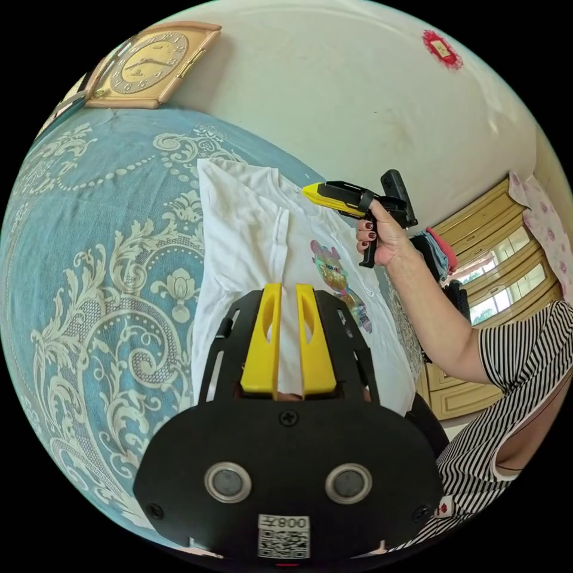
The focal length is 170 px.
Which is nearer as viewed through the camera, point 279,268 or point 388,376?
point 279,268

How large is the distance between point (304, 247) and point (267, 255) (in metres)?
0.136

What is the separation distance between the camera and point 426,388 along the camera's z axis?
147.8 cm

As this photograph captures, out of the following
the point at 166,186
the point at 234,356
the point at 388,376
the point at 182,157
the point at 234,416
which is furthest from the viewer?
the point at 388,376

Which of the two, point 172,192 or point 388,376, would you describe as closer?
point 172,192

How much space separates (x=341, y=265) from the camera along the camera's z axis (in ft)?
1.716

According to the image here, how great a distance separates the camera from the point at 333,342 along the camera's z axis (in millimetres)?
78

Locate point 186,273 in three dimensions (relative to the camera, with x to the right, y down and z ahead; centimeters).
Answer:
(-14.5, -2.6, 21.4)

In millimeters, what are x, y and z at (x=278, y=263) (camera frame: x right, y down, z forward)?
(-19, -58, 338)

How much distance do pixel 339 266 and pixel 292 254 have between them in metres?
0.202

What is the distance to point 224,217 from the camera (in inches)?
11.43

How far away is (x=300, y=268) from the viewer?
1.240ft

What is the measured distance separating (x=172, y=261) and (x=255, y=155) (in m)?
0.515

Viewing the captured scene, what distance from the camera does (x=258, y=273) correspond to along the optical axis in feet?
0.950

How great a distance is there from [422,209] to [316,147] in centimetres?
132.8

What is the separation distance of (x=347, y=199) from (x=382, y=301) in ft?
1.732

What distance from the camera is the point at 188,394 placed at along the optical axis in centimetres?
15.5

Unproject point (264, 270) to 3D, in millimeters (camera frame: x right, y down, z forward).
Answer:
(-42, -39, 304)

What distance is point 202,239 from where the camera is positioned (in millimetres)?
249

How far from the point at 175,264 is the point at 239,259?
4.13 inches

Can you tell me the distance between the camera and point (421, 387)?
5.002 ft

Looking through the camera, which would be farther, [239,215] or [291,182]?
[291,182]

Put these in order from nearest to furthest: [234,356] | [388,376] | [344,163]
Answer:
[234,356] → [388,376] → [344,163]
